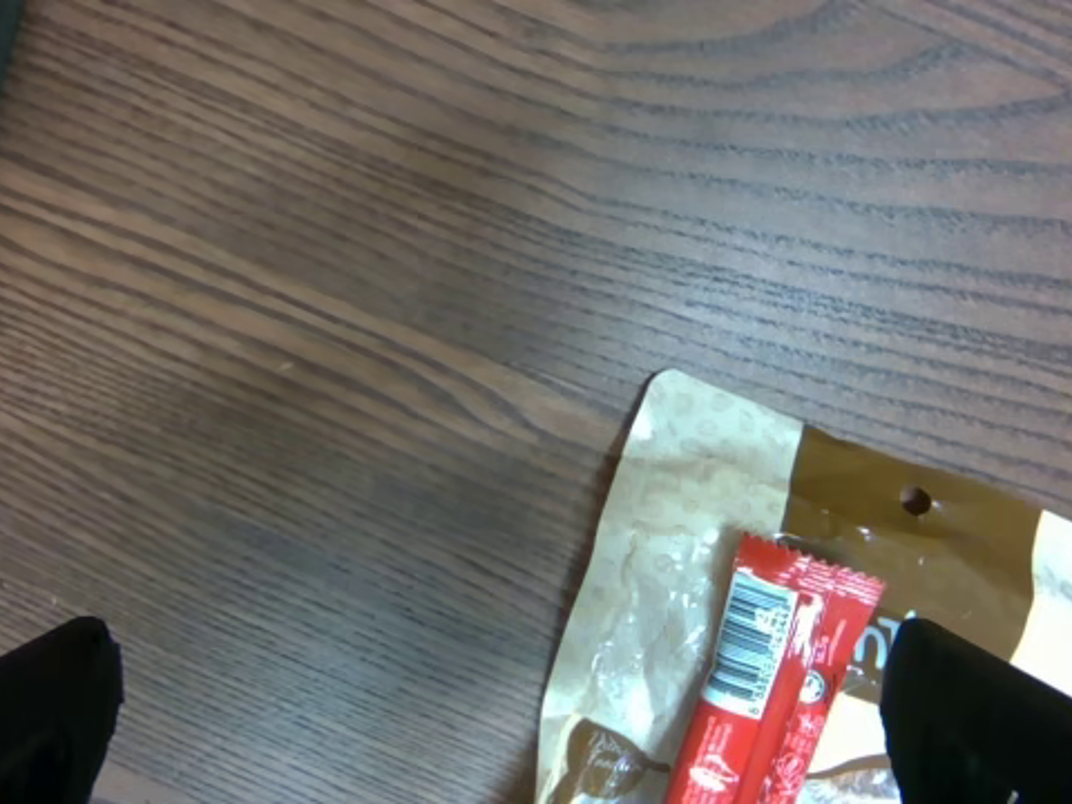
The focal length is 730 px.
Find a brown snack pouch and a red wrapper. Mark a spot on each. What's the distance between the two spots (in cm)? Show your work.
Brown snack pouch: pixel (1037, 588), depth ≈ 18.9 cm
Red wrapper: pixel (798, 606), depth ≈ 17.1 cm
Difference in the image plane ≈ 7.1 cm
Depth difference = 18.9 - 17.1 = 1.8 cm
Straight-line distance = √(difference in the image plane² + depth difference²) = √(7.1² + 1.8²) = 7.3 cm
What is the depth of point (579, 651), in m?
0.201
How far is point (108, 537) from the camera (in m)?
0.213
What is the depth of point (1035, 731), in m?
0.066
